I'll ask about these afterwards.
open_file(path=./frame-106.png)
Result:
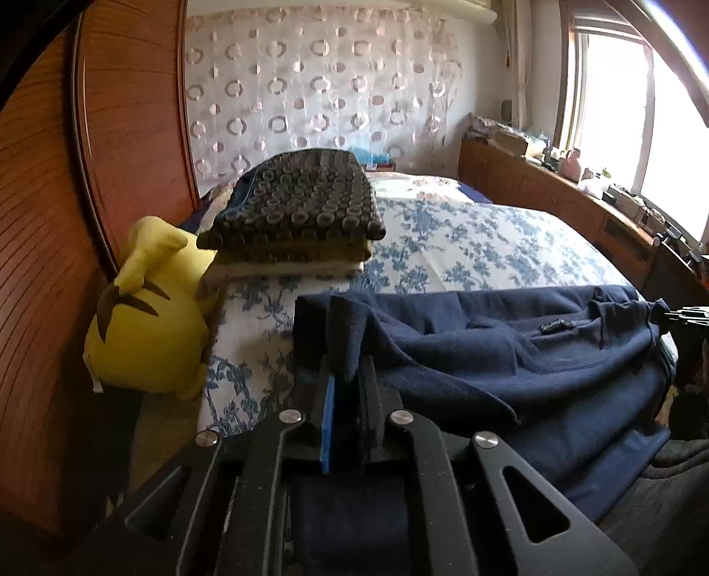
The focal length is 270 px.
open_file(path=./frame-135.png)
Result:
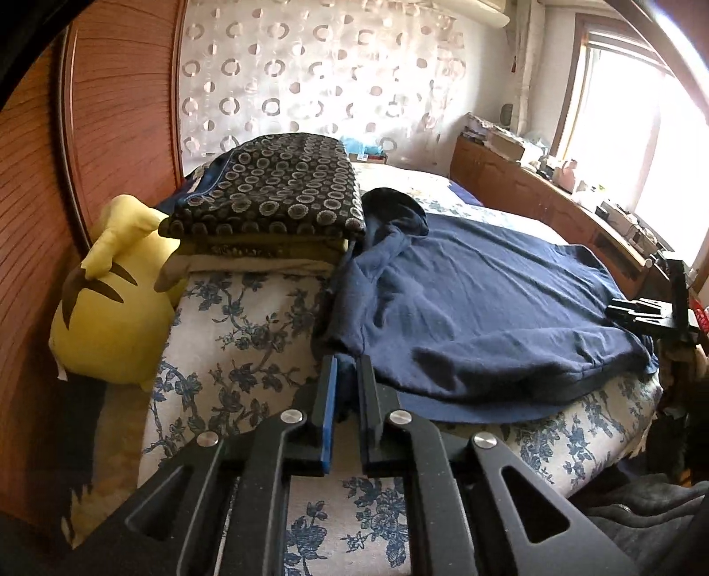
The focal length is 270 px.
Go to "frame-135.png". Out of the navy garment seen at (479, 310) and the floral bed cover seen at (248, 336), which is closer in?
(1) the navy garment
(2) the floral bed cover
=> (2)
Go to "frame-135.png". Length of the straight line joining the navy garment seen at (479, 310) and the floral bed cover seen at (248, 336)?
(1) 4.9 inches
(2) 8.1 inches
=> (2)
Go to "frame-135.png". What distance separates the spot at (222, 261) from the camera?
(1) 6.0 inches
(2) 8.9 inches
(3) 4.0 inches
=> (2)
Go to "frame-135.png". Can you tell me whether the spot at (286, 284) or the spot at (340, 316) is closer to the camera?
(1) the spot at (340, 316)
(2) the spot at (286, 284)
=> (1)
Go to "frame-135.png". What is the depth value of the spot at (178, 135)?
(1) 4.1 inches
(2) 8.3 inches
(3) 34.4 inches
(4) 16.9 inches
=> (3)
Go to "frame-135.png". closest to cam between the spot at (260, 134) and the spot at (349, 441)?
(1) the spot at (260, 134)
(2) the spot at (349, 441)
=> (2)
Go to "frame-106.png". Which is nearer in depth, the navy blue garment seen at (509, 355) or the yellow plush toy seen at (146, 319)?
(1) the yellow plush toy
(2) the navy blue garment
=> (2)
